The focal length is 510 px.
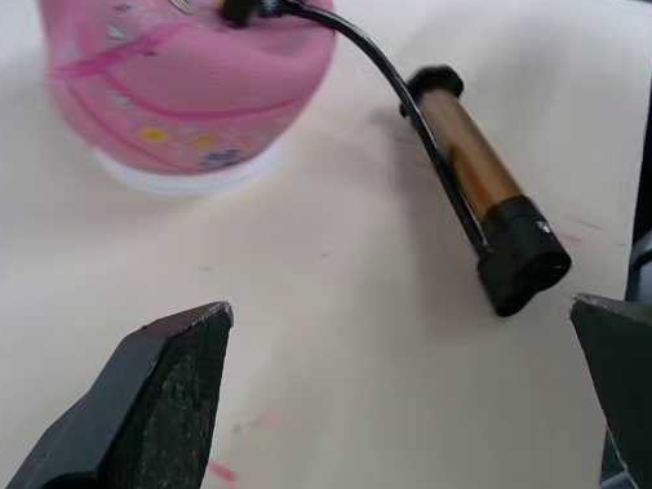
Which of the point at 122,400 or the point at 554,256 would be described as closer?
the point at 122,400

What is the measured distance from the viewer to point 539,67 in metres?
0.428

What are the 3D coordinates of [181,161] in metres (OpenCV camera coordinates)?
(-0.071, -0.041, 0.258)

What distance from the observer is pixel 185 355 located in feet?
0.254

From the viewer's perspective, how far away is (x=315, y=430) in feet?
0.616

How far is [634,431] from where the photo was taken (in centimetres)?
7.8

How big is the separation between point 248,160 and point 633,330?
0.242 m

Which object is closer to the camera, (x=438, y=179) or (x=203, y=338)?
(x=203, y=338)

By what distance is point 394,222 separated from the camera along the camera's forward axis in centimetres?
27.4

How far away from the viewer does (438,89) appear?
0.331 meters

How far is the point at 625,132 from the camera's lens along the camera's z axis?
0.363 meters

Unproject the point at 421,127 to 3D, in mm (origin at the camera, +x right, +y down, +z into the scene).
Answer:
(56, -68, 295)

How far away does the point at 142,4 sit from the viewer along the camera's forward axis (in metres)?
0.203

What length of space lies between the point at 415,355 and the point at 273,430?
0.220 feet

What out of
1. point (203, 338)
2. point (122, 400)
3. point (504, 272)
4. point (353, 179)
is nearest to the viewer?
point (122, 400)

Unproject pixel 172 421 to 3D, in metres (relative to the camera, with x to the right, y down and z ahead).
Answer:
(-0.021, 0.024, 0.070)

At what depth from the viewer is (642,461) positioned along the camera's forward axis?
0.075m

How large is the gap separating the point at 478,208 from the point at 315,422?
133 mm

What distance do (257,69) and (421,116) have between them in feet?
0.371

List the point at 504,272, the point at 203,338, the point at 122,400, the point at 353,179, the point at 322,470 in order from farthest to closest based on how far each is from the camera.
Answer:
the point at 353,179, the point at 504,272, the point at 322,470, the point at 203,338, the point at 122,400

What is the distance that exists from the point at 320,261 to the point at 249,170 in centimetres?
7.9

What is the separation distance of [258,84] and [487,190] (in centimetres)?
12.0

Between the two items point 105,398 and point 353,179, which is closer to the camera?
point 105,398
